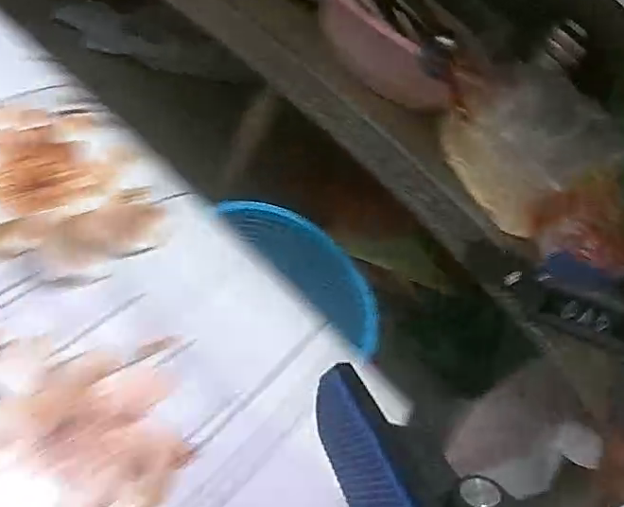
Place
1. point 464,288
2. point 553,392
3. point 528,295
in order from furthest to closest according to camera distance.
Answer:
1. point 464,288
2. point 553,392
3. point 528,295

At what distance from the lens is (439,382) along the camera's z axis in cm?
101.2

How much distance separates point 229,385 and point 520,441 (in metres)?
0.70

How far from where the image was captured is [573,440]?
696mm

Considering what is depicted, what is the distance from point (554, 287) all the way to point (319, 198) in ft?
2.75

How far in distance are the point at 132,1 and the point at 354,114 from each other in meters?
0.77

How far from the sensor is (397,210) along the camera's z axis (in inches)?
38.21

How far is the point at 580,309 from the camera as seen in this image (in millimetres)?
241

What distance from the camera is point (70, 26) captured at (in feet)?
3.66

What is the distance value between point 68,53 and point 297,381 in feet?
3.44

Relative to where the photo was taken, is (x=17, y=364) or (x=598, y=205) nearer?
(x=17, y=364)

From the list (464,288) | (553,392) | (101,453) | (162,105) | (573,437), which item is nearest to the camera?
(101,453)

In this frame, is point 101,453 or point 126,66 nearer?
point 101,453

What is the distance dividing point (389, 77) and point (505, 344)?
511 millimetres

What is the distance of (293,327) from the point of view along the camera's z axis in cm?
27.4

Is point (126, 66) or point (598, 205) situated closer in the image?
point (598, 205)

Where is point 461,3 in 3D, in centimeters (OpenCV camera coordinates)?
(25.9, -38.1, 84.8)

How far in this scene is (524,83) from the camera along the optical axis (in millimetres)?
639

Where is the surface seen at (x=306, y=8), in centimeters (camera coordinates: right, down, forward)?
(0.7, -35.5, 80.9)

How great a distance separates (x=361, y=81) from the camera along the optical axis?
736 millimetres

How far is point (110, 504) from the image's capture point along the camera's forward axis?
0.597ft

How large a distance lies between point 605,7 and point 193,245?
853 millimetres

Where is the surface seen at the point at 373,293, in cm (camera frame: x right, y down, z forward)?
(10.6, 6.7, 98.0)
